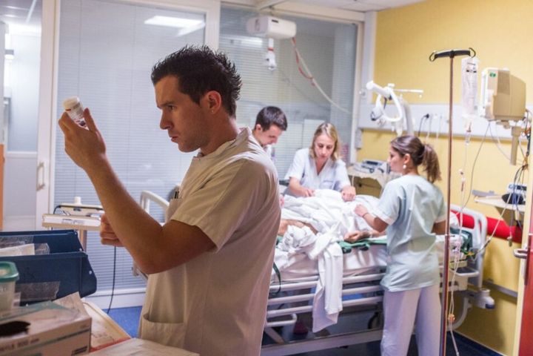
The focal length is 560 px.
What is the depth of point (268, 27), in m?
4.121
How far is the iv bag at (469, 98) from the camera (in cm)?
286.1
